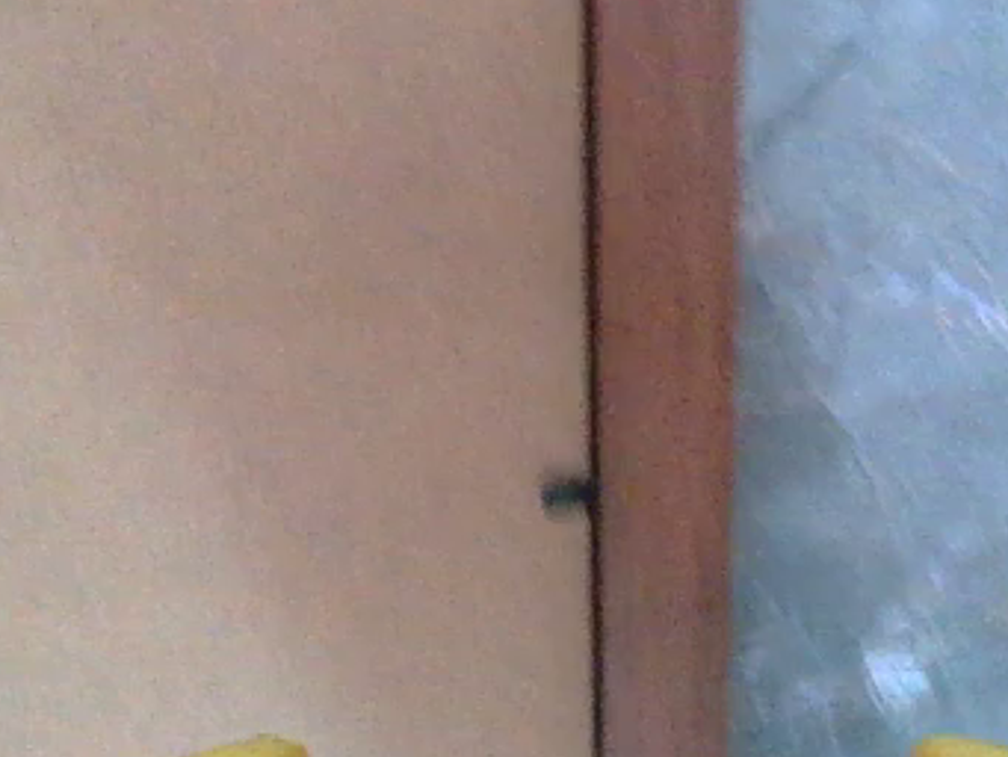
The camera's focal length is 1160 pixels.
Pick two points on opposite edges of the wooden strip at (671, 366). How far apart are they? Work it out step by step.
Real span ≈ 1.7 cm
Opposite edges: (595, 366), (731, 366)
Span in pixels = 731 − 595 = 136 px
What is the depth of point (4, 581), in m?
0.152
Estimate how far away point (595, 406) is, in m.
0.149
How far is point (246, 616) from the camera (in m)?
0.154
